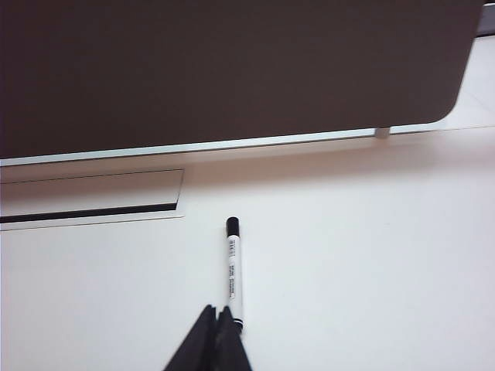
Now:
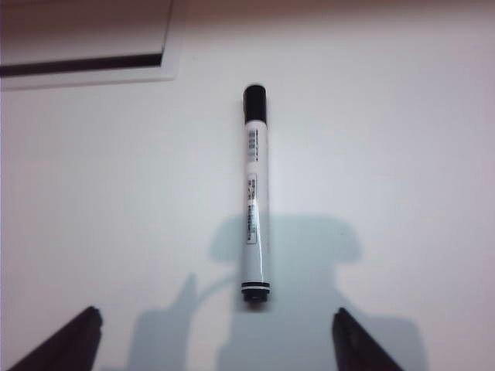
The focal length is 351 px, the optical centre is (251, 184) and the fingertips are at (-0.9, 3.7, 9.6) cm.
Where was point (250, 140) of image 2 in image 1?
[230, 245]
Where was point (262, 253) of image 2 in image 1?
[238, 304]
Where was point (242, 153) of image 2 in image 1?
[226, 253]
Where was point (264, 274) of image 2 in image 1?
[239, 315]
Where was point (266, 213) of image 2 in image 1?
[240, 284]
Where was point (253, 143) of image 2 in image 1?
[232, 246]
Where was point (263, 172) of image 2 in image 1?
[238, 262]
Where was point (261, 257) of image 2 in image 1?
[237, 305]
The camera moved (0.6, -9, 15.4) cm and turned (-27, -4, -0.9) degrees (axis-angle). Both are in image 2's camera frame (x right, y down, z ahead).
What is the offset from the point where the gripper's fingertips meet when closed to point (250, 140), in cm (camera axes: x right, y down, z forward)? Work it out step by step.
In image 1: (230, 245)
Lens distortion: small
With the camera's turn undone = (230, 245) rotated by (27, 4, 0.9) degrees = (255, 76)
Parallax in y = 76 − 140 = -64 px
Pixels from centre = 76 − 184 = -108 px
Depth = (focal length × move down − pixels from centre × move ahead) / parallax = (351 × (-9) − (-108) × 15.4) / (-64) = (-3159 − (-1663.2)) / (-64) = -1495.8 / (-64) = 23.4 cm
Right of the camera = (x − centre x) × depth / focal length = (250 − 251) × 23.4 / 351 = -0.1 cm
Down from the camera = (y − centre y) × depth / focal length = (140 − 184) × 23.4 / 351 = -2.9 cm
From the fingertips = (right, down, depth) − fingertips = (-0.1, -2.9, 23.4) − (-0.9, 3.7, 9.6) = (0.8, -6.6, 13.8) cm
Would closing now pinch that exact spot? no
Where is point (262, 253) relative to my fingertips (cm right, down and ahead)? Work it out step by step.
In image 1: (238, 304)
Lens distortion: small
With the camera's turn undone = (238, 304) rotated by (27, 4, 0.9) degrees = (262, 134)
Parallax in y = 134 − 253 = -119 px
Pixels from centre = 134 − 184 = -50 px
Depth = (focal length × move down − pixels from centre × move ahead) / parallax = (351 × (-9) − (-50) × 15.4) / (-119) = (-3159 − (-770)) / (-119) = -2389 / (-119) = 20.1 cm
Right of the camera = (x − centre x) × depth / focal length = (262 − 251) × 20.1 / 351 = 0.6 cm
Down from the camera = (y − centre y) × depth / focal length = (253 − 184) × 20.1 / 351 = 4.0 cm
From the fingertips = (right, down, depth) − fingertips = (0.6, 4.0, 20.1) − (-0.9, 3.7, 9.6) = (1.5, 0.3, 10.5) cm
Would closing now pinch that exact spot? no
